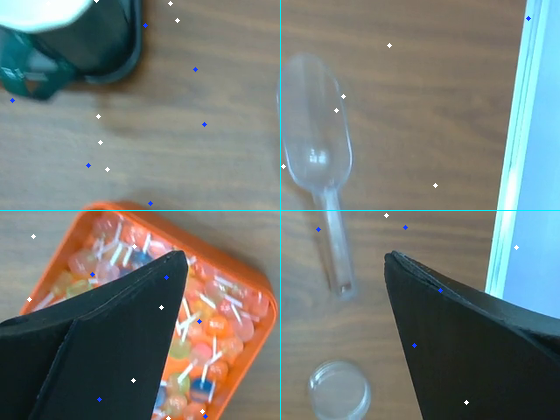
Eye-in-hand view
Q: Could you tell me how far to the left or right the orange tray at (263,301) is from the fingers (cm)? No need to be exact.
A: 2 cm left, roughly.
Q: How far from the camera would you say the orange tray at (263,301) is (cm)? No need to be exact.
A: It's 34 cm away.
